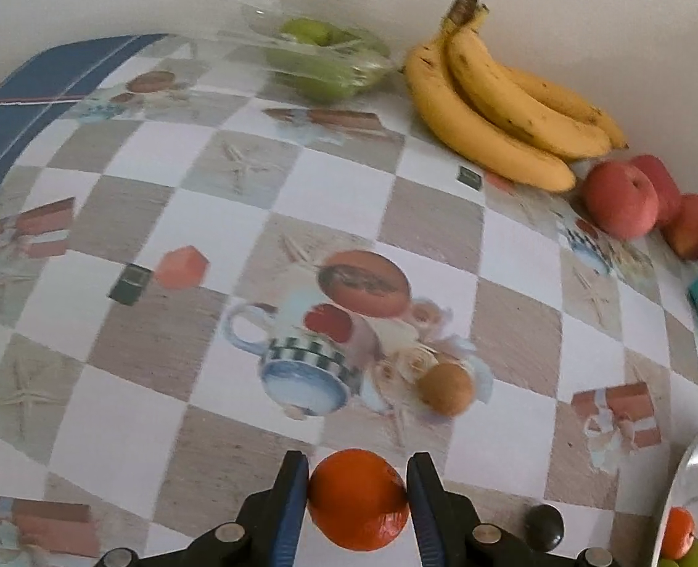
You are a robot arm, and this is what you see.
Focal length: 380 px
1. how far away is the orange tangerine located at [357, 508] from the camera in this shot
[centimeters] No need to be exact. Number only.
10
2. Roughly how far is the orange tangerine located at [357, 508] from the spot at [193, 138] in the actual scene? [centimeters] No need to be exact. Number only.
26
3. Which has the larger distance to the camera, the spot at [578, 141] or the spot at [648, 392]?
spot at [578, 141]
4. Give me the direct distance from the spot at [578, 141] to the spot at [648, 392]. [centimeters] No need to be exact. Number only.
20
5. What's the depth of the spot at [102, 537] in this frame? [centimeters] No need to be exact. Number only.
12
